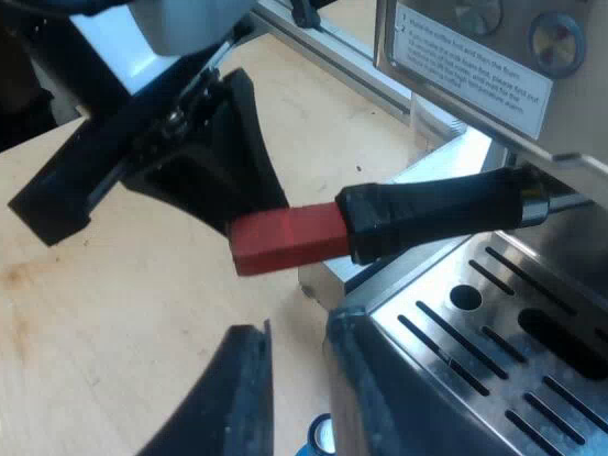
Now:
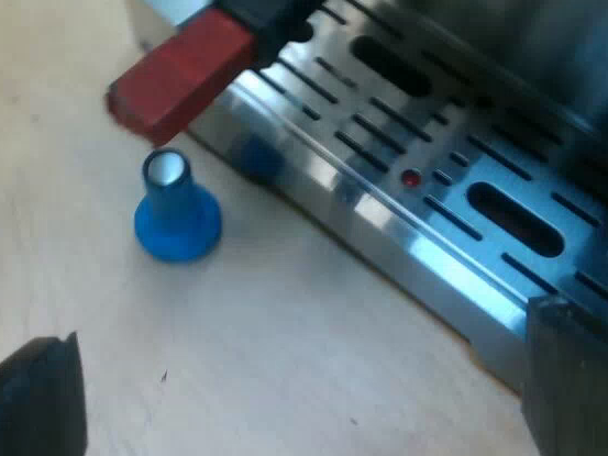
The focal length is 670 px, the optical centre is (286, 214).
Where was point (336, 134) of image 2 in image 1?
[507, 414]
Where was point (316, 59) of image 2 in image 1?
[483, 329]
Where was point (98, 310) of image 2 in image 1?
out of view
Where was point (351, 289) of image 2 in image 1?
out of view
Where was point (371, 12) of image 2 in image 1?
[539, 284]
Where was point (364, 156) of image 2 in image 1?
[537, 441]
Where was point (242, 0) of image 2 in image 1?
moved
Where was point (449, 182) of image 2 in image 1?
out of view
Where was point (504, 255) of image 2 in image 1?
out of view
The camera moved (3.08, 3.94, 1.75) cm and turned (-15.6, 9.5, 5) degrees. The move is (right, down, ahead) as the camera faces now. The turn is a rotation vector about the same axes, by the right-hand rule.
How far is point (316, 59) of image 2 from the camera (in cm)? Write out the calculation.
Same point in image 1: (483, 329)
Lens distortion: small
Without the rotation = (483, 329) rotated by (15.6, -9.5, -5) degrees = (367, 132)
Parallax in y = 132 − 59 = 73 px
Pixels from centre = 132 − 214 = -82 px
Depth = (focal length × move down − pixels from centre × move ahead) ÷ parallax = (670 × 3.94 − (-82) × 1.75) ÷ 73 = (2639.8 − (-143.5)) ÷ 73 = 2783.3 ÷ 73 = 38.1 cm
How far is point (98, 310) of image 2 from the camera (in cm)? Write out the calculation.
Same point in image 1: out of view, so can't triangulate
Depth ≈ 37.8 cm
